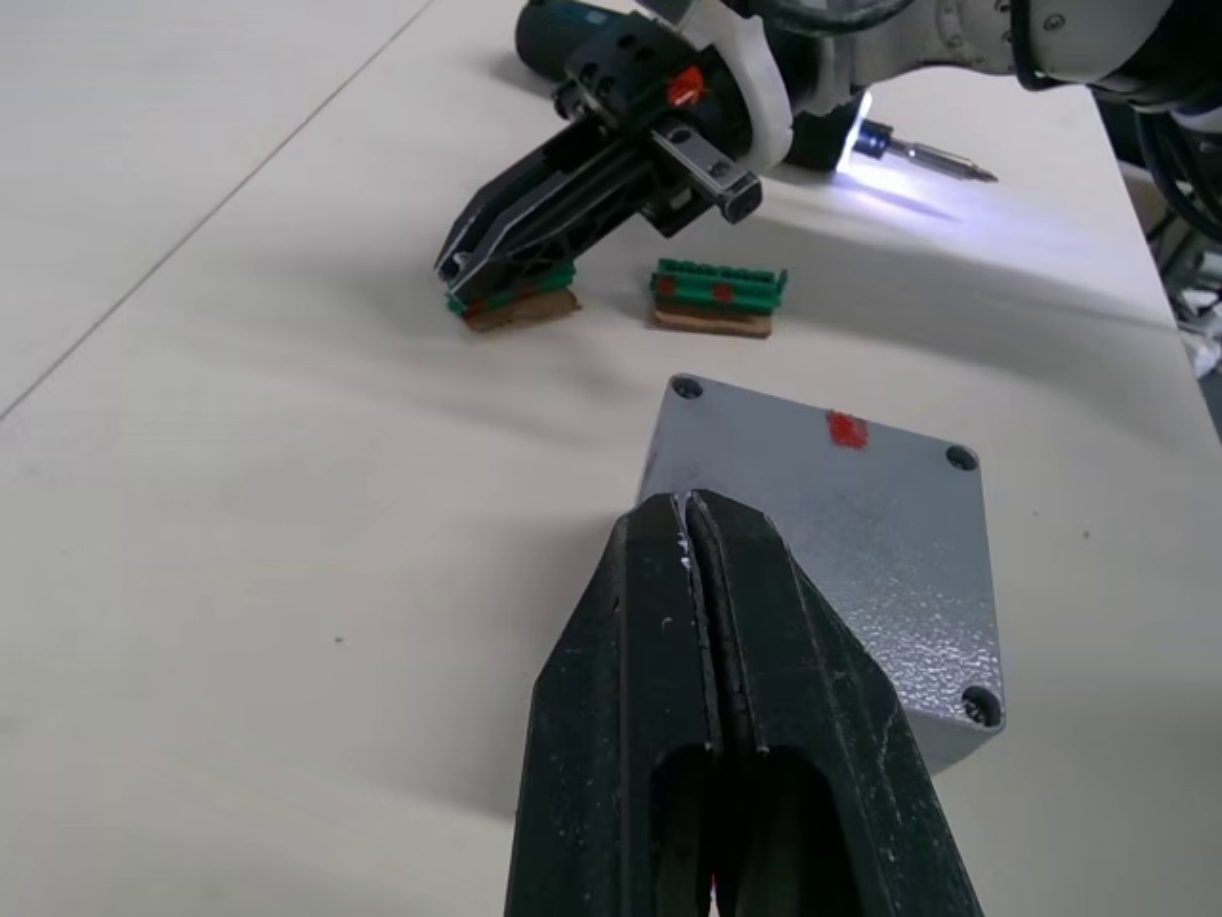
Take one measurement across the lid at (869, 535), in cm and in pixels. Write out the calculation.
Physical size ≈ 8.5 cm
Edge pixels: (697, 376), (1001, 657)
Size in pixels = √((1001 - 697)² + (657 - 376)²) = 414 px
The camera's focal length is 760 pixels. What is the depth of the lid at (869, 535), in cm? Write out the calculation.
Depth = focal length · physical size / size in pixels = 760 · 8.5 / 414 = 15.6 cm
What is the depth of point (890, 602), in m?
0.142
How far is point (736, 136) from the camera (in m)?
0.226
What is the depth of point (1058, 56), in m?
0.219
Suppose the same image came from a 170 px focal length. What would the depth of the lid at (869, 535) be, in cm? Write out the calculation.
Depth = focal length · physical size / size in pixels = 170 · 8.5 / 414 = 3.5 cm
